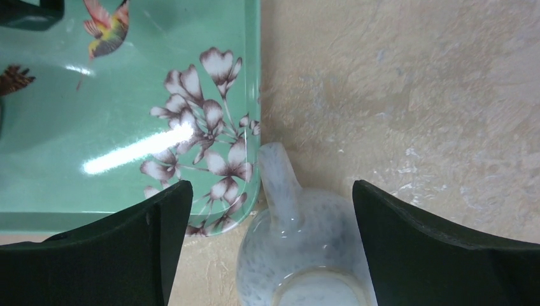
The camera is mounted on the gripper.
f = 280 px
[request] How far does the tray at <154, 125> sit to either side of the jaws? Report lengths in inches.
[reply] 3.5 left
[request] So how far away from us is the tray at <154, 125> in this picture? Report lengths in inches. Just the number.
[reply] 8.1
